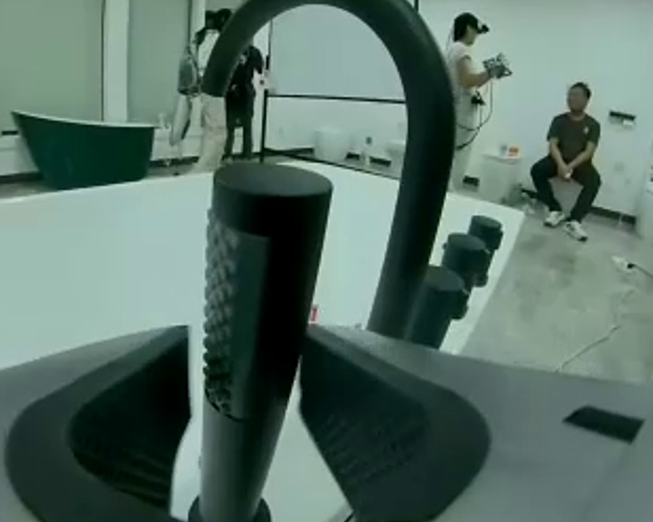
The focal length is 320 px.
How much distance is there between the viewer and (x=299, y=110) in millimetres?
6620

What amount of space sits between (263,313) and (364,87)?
10.612ft

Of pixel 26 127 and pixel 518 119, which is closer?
pixel 26 127

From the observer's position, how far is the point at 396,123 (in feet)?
21.721

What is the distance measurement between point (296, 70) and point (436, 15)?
4.459 meters

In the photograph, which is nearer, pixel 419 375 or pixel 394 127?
pixel 419 375

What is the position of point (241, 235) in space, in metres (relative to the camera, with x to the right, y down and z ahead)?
(-0.020, -0.006, 0.076)

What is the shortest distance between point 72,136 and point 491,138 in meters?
6.880

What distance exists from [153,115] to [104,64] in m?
1.205

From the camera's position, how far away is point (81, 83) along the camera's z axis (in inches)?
124.58

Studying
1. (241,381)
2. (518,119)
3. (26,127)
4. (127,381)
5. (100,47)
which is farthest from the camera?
(518,119)

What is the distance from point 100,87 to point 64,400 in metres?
5.291

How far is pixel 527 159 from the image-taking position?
5656mm

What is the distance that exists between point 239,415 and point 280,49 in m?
3.980

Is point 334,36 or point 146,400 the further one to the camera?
point 334,36

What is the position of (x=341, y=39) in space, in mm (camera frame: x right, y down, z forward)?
(254, -2214, 2776)

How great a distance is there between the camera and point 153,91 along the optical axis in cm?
416.3

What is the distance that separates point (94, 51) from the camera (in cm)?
308.4

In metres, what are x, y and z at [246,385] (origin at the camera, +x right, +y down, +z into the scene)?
(-0.023, 0.039, 0.098)

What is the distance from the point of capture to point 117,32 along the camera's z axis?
3.178m

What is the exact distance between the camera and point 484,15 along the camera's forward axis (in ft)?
16.320

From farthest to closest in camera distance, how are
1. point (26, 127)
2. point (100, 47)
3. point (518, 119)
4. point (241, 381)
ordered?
point (518, 119)
point (100, 47)
point (26, 127)
point (241, 381)

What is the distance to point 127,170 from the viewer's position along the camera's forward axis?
311.9cm
